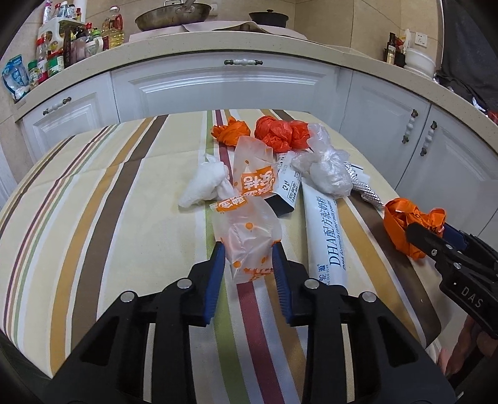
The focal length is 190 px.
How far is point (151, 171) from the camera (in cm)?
22.8
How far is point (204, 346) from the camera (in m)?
0.095
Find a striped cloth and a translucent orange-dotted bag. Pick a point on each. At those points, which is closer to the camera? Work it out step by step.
Striped cloth: pixel (94, 225), depth: about 15.6 cm
Translucent orange-dotted bag: pixel (246, 225), depth: about 12.4 cm
Comparison: 12.4 < 15.6
Answer: translucent orange-dotted bag
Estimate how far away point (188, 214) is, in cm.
17.8
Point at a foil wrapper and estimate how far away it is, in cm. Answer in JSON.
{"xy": [364, 188], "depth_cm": 19.3}
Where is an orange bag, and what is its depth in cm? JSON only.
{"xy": [229, 134], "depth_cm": 25.8}
